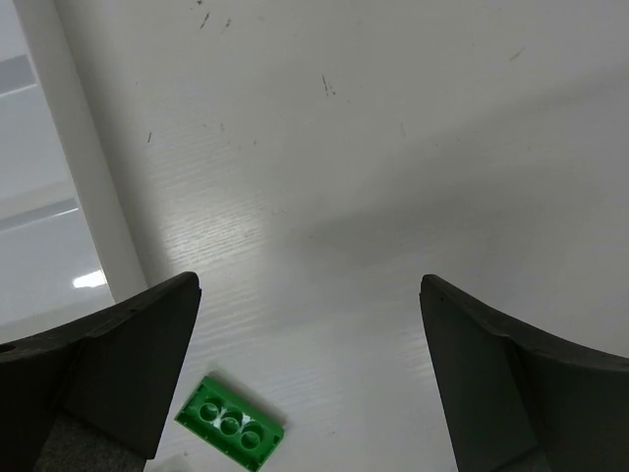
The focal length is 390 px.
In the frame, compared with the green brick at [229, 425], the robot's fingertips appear higher.
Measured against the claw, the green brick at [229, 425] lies left.
